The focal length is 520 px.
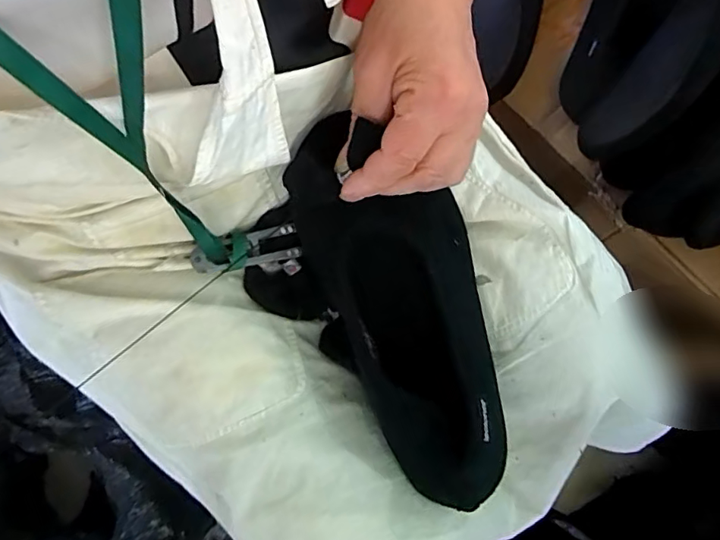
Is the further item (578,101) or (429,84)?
(578,101)

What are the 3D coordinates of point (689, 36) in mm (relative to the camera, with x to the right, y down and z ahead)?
(294, -208, 451)

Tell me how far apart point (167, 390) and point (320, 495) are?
0.113 meters

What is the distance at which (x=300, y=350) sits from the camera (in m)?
0.348

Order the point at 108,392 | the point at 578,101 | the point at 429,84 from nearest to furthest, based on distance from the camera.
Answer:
1. the point at 429,84
2. the point at 108,392
3. the point at 578,101

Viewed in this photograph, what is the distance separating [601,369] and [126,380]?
0.301 m

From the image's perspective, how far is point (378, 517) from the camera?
30.6 centimetres

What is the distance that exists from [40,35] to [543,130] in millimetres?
488

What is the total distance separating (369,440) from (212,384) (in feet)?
0.341

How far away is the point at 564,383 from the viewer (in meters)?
0.334

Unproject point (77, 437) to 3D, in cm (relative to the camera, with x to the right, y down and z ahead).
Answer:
(-26.1, 15.5, 50.3)

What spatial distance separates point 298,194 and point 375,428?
158 mm

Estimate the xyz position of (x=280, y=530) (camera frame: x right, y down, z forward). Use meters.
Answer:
(-0.047, 0.155, 0.314)

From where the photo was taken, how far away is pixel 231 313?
1.100 feet

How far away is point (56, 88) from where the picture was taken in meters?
0.194

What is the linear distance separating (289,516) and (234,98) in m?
0.236

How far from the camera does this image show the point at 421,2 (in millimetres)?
265

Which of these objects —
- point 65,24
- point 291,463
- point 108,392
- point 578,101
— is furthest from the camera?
point 578,101

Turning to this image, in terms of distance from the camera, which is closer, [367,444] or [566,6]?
[367,444]

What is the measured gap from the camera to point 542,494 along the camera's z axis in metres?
0.370

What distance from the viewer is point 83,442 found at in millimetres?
500

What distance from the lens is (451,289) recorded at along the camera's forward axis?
32.1 cm

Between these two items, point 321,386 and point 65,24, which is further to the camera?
point 321,386
